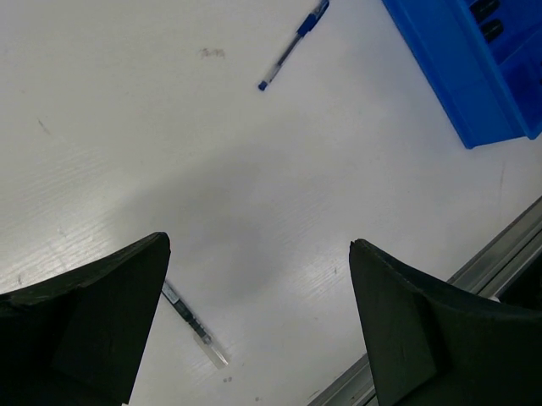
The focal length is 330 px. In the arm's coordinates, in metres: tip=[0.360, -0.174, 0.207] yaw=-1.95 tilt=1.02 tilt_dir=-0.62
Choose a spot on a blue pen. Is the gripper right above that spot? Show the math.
Blue pen: at (311, 20)
Where the gripper would land: (195, 238)
Gap right in the picture: about 0.121 m
Gap up in the picture: about 0.252 m
Picture right, in the arm's axes = (cos(yaw), sin(yaw)) = (cos(-1.95), sin(-1.95)) = (-0.370, -0.929)
Picture up, in the arm's axes = (-sin(yaw), cos(yaw)) = (0.929, -0.370)
Move = gap right * picture right + gap up * picture up = 0.121 * (-0.370, -0.929) + 0.252 * (0.929, -0.370) = (0.189, -0.206) m
Target = tip + move = (0.360, -0.174) + (0.189, -0.206) = (0.549, -0.380) m
Length of the move = sqrt(0.189^2 + (-0.206)^2) = 0.280 m
Lined up (within 0.02 m)? 0.280 >= 0.02, so no
